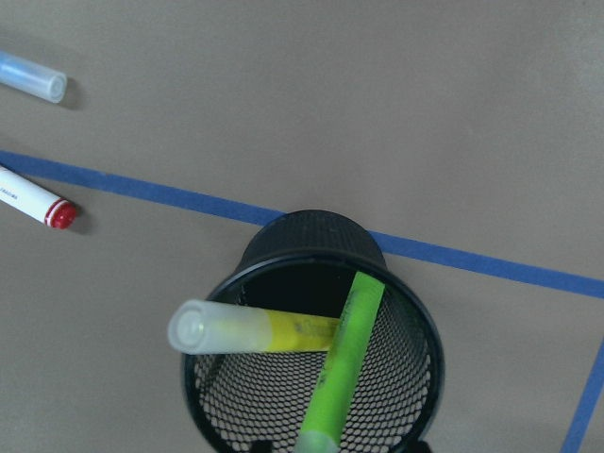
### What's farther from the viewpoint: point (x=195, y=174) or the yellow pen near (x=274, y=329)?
Farther: point (x=195, y=174)

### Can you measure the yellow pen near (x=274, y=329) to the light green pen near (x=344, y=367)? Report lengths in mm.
It comes to 37 mm.

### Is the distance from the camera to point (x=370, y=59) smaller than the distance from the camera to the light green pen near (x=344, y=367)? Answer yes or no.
no

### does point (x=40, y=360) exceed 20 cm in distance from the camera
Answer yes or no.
yes

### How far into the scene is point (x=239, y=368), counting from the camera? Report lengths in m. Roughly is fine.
Approximately 0.20 m.

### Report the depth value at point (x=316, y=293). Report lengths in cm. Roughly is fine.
Roughly 23 cm from the viewpoint.

